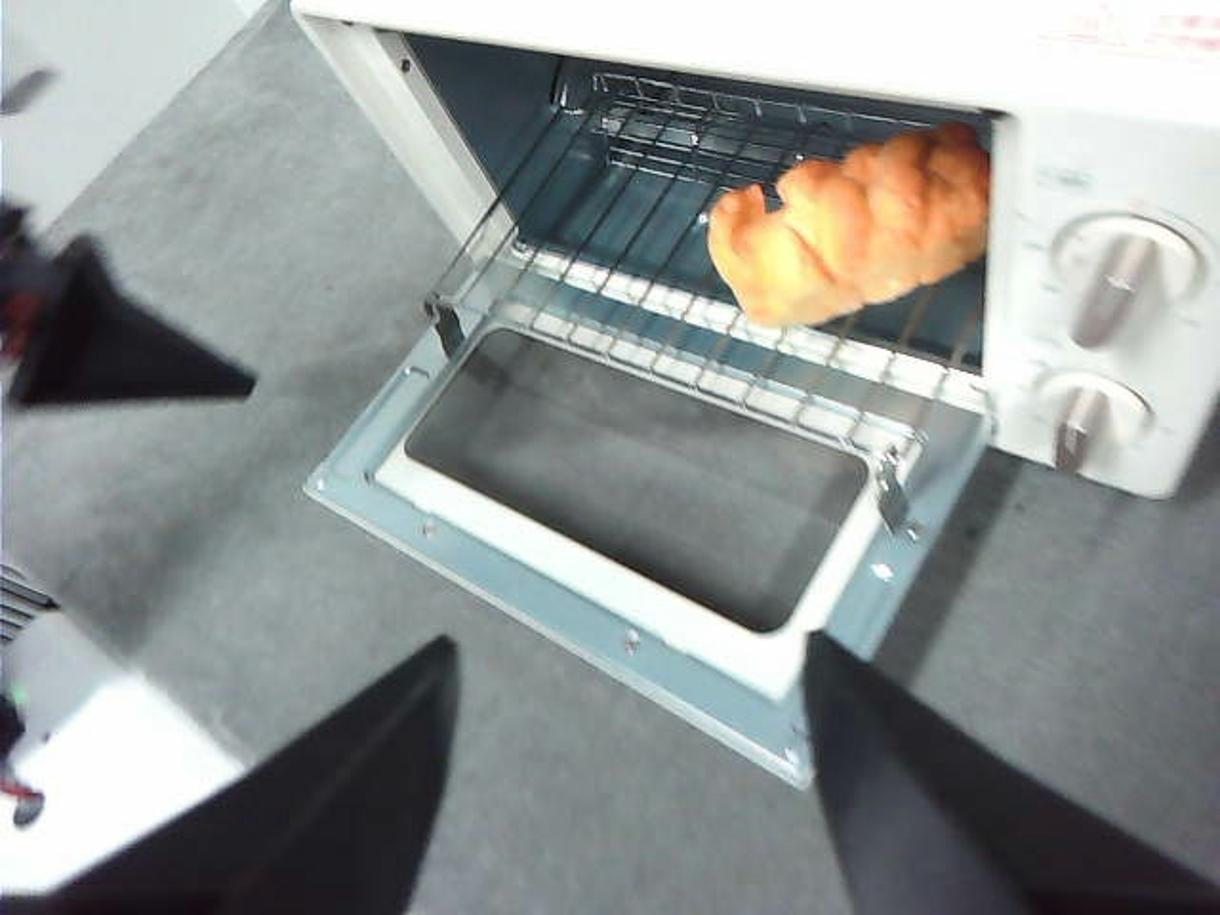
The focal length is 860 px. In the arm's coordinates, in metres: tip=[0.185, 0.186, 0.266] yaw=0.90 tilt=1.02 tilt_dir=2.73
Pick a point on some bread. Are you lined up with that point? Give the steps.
Bread: at (879, 223)
Going straight down, the gripper lands at: (876, 896)
Error right in the image ≈ 0.049 m
Error up in the image ≈ 0.204 m
Image right, in the arm's axes = (cos(yaw), sin(yaw)) = (cos(0.90), sin(0.90)) = (0.622, 0.783)
Image up, in the arm's axes = (-sin(yaw), cos(yaw)) = (-0.783, 0.622)
Move = error right · image right + error up · image up = 0.049 · (0.622, 0.783) + 0.204 · (-0.783, 0.622) = (-0.129, 0.165) m
Target = tip + move = (0.185, 0.186) + (-0.129, 0.165) = (0.056, 0.351) m
Length of the move = √((-0.129)² + 0.165²) = 0.209 m
Lined up (within 0.02 m)? 0.209 ≥ 0.02, so no
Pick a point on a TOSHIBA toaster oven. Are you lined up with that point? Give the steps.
TOSHIBA toaster oven: at (683, 487)
Going straight down, the gripper lands at: (876, 896)
Error right in the image ≈ -0.063 m
Error up in the image ≈ 0.181 m
Image right, in the arm's axes = (cos(yaw), sin(yaw)) = (cos(0.90), sin(0.90)) = (0.622, 0.783)
Image up, in the arm's axes = (-sin(yaw), cos(yaw)) = (-0.783, 0.622)
Move = error right · image right + error up · image up = -0.063 · (0.622, 0.783) + 0.181 · (-0.783, 0.622) = (-0.181, 0.063) m
Target = tip + move = (0.185, 0.186) + (-0.181, 0.063) = (0.004, 0.249) m
Length of the move = √((-0.181)² + 0.063²) = 0.192 m
Lined up (within 0.02 m)? 0.192 ≥ 0.02, so no
